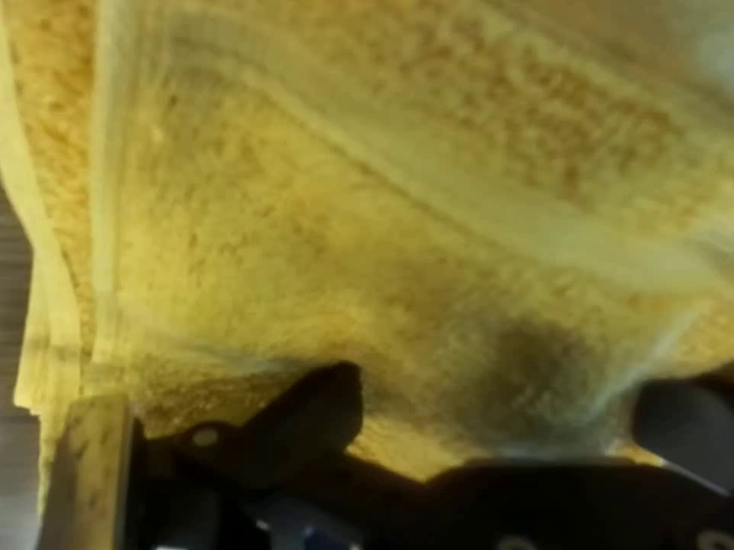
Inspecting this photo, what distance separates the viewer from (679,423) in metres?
0.125

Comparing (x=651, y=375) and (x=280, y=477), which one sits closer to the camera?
(x=280, y=477)

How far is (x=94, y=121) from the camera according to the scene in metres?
0.100

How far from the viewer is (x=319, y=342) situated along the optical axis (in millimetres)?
137

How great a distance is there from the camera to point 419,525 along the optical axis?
76mm

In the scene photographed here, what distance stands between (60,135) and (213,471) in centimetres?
6.6

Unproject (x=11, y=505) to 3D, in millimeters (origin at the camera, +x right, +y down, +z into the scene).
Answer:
(-147, 96, 239)

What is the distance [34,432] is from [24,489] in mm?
56

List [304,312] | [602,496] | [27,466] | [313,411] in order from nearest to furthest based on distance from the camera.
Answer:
[602,496] < [313,411] < [304,312] < [27,466]

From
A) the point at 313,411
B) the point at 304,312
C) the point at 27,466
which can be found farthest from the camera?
the point at 27,466

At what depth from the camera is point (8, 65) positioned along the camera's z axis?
9.3 centimetres

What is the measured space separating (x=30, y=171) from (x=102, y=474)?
5.7cm

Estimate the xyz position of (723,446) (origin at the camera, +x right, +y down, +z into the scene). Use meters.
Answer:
(0.058, 0.028, 0.088)

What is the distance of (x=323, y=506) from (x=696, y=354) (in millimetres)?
87

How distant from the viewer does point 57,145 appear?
104 mm

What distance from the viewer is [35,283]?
127 millimetres

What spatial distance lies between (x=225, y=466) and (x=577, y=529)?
0.062 metres

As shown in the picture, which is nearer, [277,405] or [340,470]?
[340,470]

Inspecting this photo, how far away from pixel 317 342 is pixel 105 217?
2.12 inches

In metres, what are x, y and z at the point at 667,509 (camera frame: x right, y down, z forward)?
(0.045, 0.035, 0.082)

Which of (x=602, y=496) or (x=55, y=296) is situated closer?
(x=602, y=496)

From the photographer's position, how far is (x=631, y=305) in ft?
0.384

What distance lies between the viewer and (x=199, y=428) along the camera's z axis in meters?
0.103
